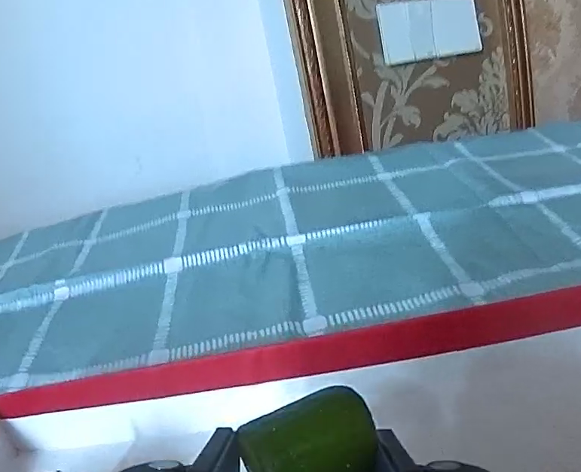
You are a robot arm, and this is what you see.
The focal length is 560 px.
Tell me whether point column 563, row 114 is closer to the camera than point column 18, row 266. No.
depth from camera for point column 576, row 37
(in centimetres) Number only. 95.1
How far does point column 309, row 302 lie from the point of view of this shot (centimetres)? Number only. 32.9
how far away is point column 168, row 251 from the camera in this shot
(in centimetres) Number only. 42.9
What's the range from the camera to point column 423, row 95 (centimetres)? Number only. 81.5
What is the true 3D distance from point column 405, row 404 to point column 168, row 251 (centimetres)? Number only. 25.5
